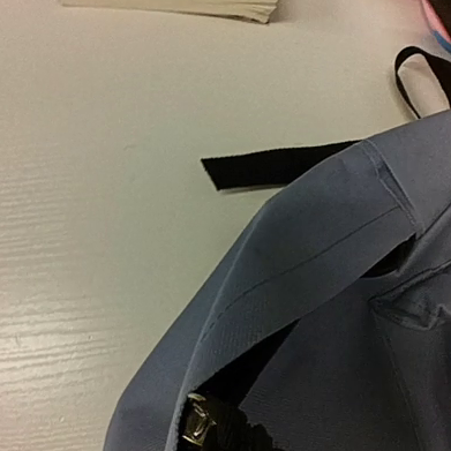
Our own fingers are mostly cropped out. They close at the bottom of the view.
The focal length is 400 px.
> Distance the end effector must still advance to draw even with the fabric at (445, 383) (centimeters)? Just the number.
7
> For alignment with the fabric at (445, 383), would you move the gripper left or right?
right
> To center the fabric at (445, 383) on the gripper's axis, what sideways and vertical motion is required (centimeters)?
11 to the right; 7 down
